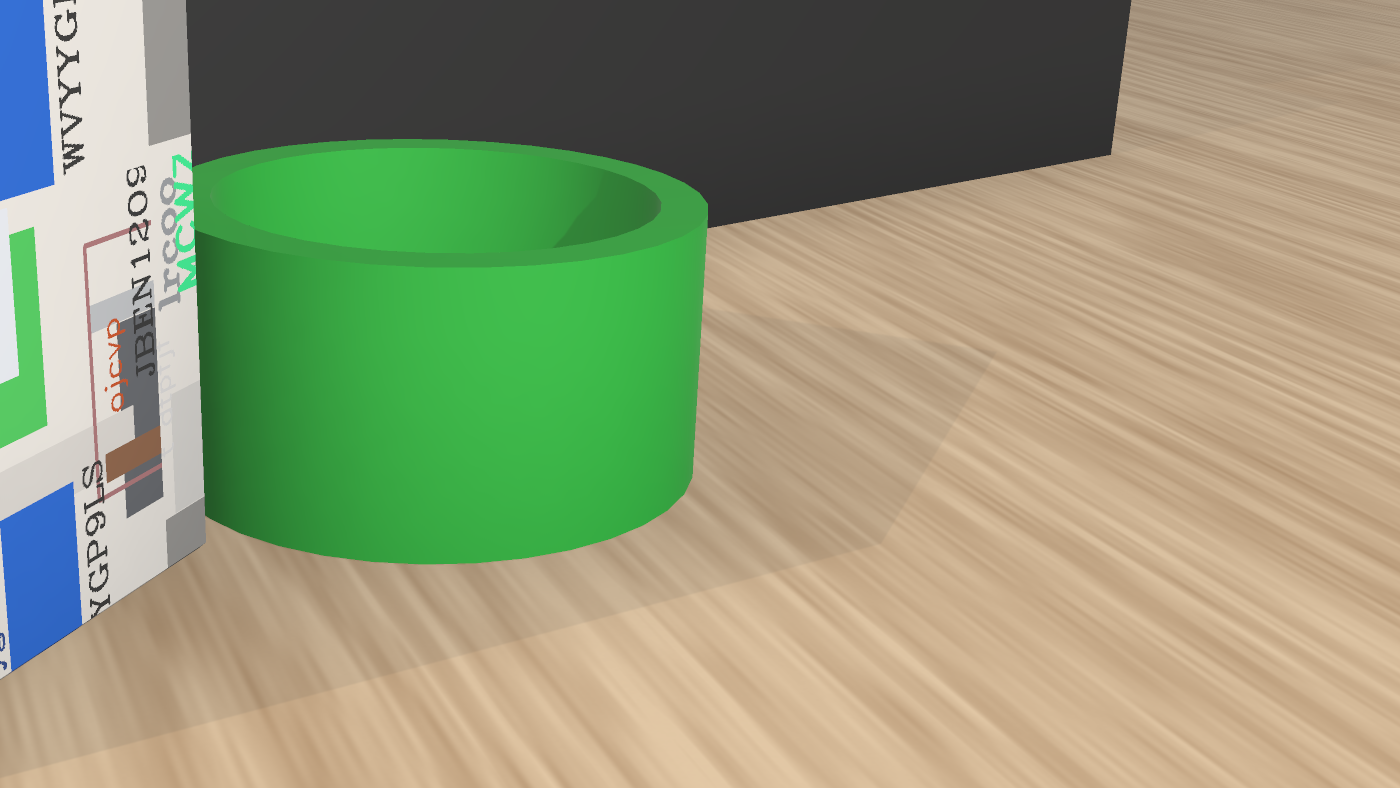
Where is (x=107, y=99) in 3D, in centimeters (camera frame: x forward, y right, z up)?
(24.2, -7.9, 3.9)

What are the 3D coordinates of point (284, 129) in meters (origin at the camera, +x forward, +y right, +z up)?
(0.393, -0.090, 0.057)

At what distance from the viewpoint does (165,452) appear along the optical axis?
269 millimetres

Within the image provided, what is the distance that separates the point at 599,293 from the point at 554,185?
0.070 metres

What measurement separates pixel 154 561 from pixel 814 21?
0.287 meters

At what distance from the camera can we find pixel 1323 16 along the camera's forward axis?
1047mm

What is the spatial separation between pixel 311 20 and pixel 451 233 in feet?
0.239

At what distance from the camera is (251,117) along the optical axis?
0.387 meters

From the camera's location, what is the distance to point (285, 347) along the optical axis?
27.4 cm

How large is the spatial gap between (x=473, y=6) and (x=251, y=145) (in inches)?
2.54

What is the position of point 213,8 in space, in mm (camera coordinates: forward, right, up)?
(374, -100, 80)

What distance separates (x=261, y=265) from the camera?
0.272 metres

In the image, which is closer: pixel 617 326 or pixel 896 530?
pixel 617 326

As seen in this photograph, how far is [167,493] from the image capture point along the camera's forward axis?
271 millimetres

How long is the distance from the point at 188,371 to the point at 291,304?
0.018 meters

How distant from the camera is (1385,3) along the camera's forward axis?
113.2 centimetres

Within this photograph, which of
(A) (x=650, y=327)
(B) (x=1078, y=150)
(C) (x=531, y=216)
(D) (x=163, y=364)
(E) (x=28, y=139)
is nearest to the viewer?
(E) (x=28, y=139)

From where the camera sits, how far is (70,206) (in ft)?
0.782

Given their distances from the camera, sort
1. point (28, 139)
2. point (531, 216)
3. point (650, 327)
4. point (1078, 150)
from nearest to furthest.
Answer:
point (28, 139)
point (650, 327)
point (531, 216)
point (1078, 150)

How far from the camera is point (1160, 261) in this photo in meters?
0.488

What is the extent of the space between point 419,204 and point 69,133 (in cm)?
11.6

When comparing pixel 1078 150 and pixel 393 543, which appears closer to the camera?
pixel 393 543

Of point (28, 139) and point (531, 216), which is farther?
point (531, 216)
